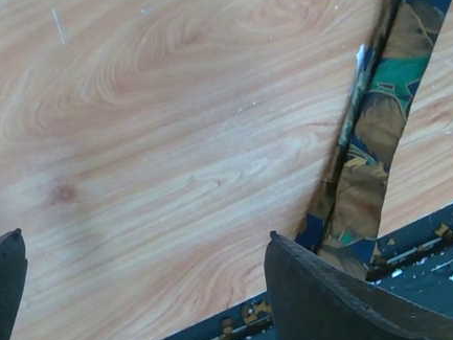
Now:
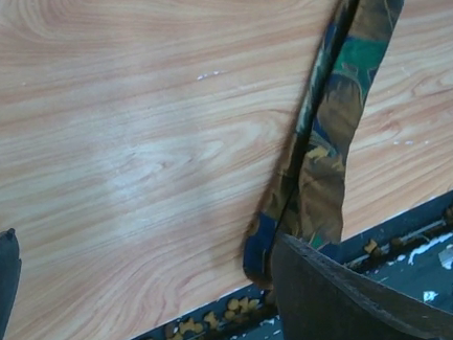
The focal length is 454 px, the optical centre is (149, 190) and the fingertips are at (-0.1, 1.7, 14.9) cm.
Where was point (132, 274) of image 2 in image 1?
[203, 268]
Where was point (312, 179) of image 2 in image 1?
[348, 185]
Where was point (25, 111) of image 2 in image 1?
[110, 157]
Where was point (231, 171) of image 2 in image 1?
[278, 179]
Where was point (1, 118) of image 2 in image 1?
[95, 165]
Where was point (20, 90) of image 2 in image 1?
[104, 144]
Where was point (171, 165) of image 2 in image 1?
[224, 181]
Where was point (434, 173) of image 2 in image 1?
out of view
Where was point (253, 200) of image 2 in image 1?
[302, 201]
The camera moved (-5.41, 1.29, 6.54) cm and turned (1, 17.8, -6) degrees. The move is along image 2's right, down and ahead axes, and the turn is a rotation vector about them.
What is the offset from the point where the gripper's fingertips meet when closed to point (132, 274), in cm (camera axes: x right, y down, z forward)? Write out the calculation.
In image 1: (203, 268)
Lens distortion: small
Without the rotation = (203, 268) rotated by (-1, -17.8, 6) degrees = (52, 275)
Parallax in x = 52 − 132 = -80 px
Pixels from centre = 52 − 149 = -97 px
Depth = (focal length × move right − pixels from centre × move ahead) ÷ parallax = (454 × (-5.41) − (-97) × 6.54) ÷ (-80) = (-2456.14 − (-634.38)) ÷ (-80) = -1821.76 ÷ (-80) = 22.8 cm
Right of the camera = (x − centre x) × depth ÷ focal length = (132 − 149) × 22.8 ÷ 454 = -0.9 cm
Down from the camera = (y − centre y) × depth ÷ focal length = (274 − 190) × 22.8 ÷ 454 = 4.2 cm
Offset = (right, down, depth) − fingertips = (-0.9, 4.2, 22.8) − (-0.1, 1.7, 14.9) = (-0.8, 2.5, 7.9) cm
Is that point where the fingertips would close? no
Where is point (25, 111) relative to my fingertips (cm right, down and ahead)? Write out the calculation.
In image 1: (110, 157)
Lens distortion: small
Without the rotation = (110, 157) rotated by (-1, -17.8, 6) degrees = (-37, 151)
Parallax in x = -37 − 25 = -62 px
Pixels from centre = -37 − 149 = -186 px
Depth = (focal length × move right − pixels from centre × move ahead) ÷ parallax = (454 × (-5.41) − (-186) × 6.54) ÷ (-62) = (-2456.14 − (-1216.44)) ÷ (-62) = -1239.7 ÷ (-62) = 20.0 cm
Right of the camera = (x − centre x) × depth ÷ focal length = (25 − 149) × 20.0 ÷ 454 = -5.5 cm
Down from the camera = (y − centre y) × depth ÷ focal length = (111 − 190) × 20.0 ÷ 454 = -3.5 cm
Offset = (right, down, depth) − fingertips = (-5.5, -3.5, 20.0) − (-0.1, 1.7, 14.9) = (-5.4, -5.2, 5.1) cm
Is that point where the fingertips would close? no
